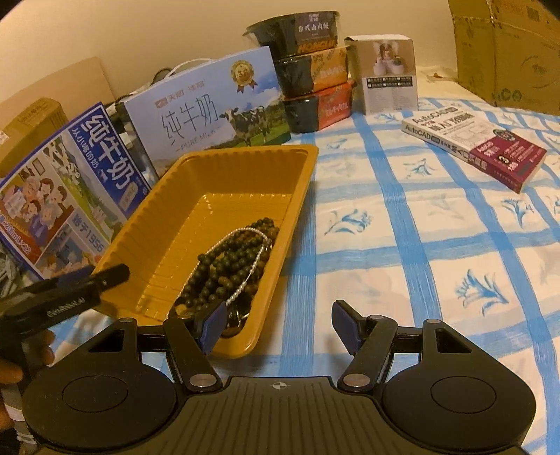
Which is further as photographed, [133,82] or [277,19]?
[133,82]

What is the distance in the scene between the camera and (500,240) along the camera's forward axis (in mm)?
211

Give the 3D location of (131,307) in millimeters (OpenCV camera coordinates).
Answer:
(-174, 77, 265)

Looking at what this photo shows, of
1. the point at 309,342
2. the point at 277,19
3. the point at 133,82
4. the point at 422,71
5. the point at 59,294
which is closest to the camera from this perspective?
the point at 59,294

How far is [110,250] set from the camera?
0.253 meters

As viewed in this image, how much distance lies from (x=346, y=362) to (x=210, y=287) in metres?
0.129

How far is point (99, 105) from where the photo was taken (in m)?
0.322

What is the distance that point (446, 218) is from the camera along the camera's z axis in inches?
10.07

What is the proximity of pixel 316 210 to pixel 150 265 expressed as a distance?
219mm

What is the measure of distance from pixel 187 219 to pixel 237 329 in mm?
229

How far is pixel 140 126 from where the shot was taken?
0.306 meters

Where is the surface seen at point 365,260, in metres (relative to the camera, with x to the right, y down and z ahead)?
(0.085, 0.019, 0.248)

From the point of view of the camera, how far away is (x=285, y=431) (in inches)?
1.62

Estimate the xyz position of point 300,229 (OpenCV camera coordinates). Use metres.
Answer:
(0.024, -0.014, 0.302)

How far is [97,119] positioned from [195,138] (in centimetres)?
18.6

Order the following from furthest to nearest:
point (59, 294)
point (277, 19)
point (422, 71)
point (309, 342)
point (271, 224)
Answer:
point (422, 71) → point (277, 19) → point (271, 224) → point (309, 342) → point (59, 294)

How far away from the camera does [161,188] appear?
1.056 ft

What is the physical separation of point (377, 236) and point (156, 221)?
26.8 cm

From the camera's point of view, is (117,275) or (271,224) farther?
(271,224)

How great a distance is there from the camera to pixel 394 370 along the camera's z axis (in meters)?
0.156

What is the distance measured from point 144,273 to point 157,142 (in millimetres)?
191

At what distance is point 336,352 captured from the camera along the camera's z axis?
0.191 metres

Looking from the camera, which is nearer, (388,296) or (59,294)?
(59,294)
